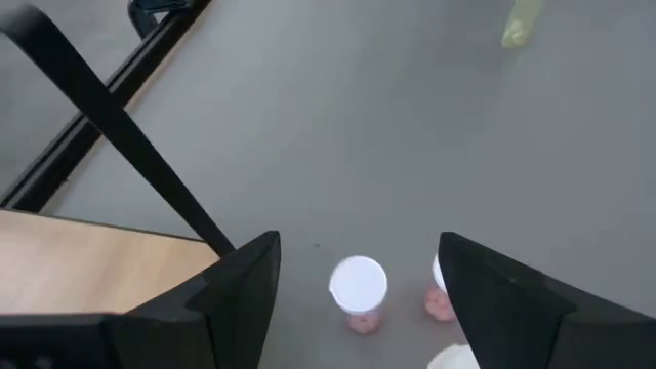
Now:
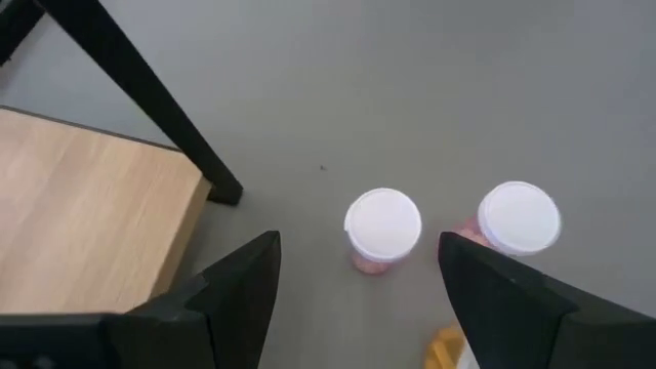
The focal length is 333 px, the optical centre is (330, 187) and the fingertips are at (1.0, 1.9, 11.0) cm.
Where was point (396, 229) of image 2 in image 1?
[368, 286]
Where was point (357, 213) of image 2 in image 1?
[336, 276]
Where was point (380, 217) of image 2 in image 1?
[355, 279]
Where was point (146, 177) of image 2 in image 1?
[178, 265]
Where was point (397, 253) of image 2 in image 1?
[372, 305]
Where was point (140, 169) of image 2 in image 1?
[174, 258]
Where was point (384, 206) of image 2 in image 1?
[358, 270]
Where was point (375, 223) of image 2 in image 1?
[352, 284]
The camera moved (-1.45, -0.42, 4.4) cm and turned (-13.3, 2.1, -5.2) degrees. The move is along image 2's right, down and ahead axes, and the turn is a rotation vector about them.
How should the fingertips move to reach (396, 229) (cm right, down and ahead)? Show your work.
In image 1: (368, 286)
Lens distortion: small
With the camera's turn undone = (368, 286) rotated by (13.3, -2.1, 5.2) degrees = (349, 208)
Parallax in x = 349 - 396 = -47 px
Pixels from centre = 349 - 330 = 19 px
Depth = (focal length × move right - pixels from centre × move ahead) / parallax = (333 × (-1.45) - 19 × 4.4) / (-47) = (-482.85 - 83.6) / (-47) = -566.45 / (-47) = 12.1 cm
Right of the camera = (x - centre x) × depth / focal length = (396 - 330) × 12.1 / 333 = 2.4 cm
Down from the camera = (y - centre y) × depth / focal length = (229 - 187) × 12.1 / 333 = 1.5 cm
From the fingertips = (right, down, depth) - fingertips = (2.4, 1.5, 12.1) - (1.0, 1.9, 11.0) = (1.4, -0.4, 1.1) cm
Would closing now pinch that exact spot? maybe
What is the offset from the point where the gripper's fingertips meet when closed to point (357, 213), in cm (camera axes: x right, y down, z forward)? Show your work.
In image 1: (336, 276)
Lens distortion: small
With the camera's turn undone = (336, 276) rotated by (13.3, -2.1, 5.2) degrees = (319, 196)
Parallax in x = 319 - 357 = -38 px
Pixels from centre = 319 - 330 = -11 px
Depth = (focal length × move right - pixels from centre × move ahead) / parallax = (333 × (-1.45) - (-11) × 4.4) / (-38) = (-482.85 - (-48.4)) / (-38) = -434.45 / (-38) = 11.4 cm
Right of the camera = (x - centre x) × depth / focal length = (357 - 330) × 11.4 / 333 = 0.9 cm
Down from the camera = (y - centre y) × depth / focal length = (213 - 187) × 11.4 / 333 = 0.9 cm
From the fingertips = (right, down, depth) - fingertips = (0.9, 0.9, 11.4) - (1.0, 1.9, 11.0) = (-0.1, -1.0, 0.4) cm
Would closing now pinch that exact spot? maybe
